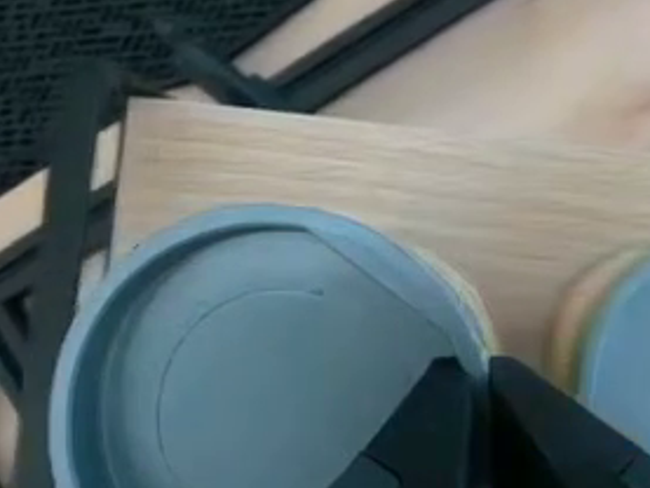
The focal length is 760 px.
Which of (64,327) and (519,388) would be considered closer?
(519,388)

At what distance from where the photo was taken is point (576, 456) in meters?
0.071

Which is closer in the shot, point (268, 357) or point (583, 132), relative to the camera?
point (268, 357)

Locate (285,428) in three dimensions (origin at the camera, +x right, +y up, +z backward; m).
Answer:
(-0.006, -0.028, -0.117)

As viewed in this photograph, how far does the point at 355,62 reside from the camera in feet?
1.135

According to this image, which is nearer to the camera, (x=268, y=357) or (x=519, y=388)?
(x=519, y=388)

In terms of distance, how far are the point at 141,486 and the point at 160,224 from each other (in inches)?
4.14

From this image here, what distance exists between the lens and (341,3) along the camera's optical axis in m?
0.351

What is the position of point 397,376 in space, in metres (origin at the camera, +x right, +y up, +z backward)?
(0.011, -0.020, -0.114)

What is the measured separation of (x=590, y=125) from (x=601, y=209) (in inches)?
6.12

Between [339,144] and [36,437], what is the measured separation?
0.344 feet

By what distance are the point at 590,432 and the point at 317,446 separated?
1.98 inches

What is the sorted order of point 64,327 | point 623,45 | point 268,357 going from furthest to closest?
point 623,45 → point 64,327 → point 268,357

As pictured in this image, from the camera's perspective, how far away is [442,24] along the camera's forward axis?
0.351 m

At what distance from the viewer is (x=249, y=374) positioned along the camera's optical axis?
11.9 centimetres

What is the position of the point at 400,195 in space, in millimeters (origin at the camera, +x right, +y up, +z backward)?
(21, 13, -209)

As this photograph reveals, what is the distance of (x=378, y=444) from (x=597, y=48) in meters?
0.313

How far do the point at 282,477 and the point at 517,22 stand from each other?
287 millimetres

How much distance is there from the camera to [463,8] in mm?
341

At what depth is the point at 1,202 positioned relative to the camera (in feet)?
1.202

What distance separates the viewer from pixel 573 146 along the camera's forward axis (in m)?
0.203

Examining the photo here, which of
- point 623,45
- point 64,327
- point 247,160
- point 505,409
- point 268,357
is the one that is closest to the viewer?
point 505,409

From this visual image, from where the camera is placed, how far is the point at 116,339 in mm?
122
